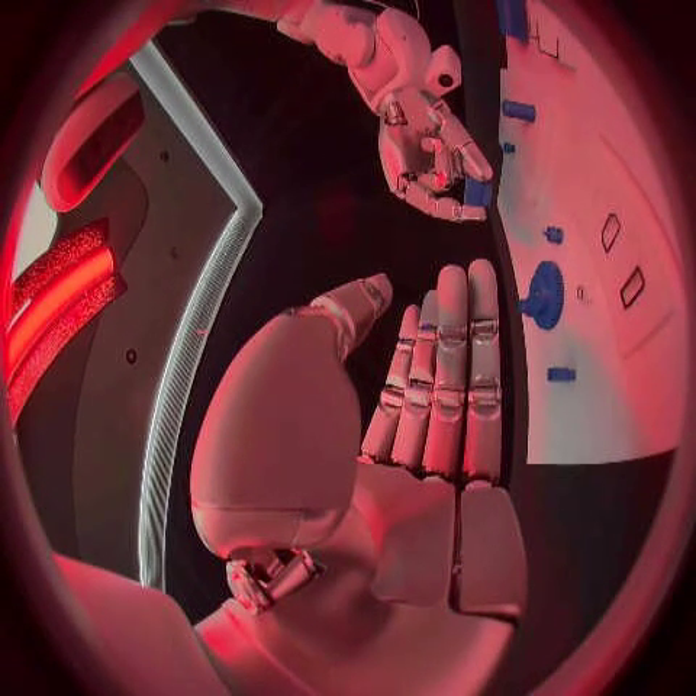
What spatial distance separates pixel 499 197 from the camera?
292 mm
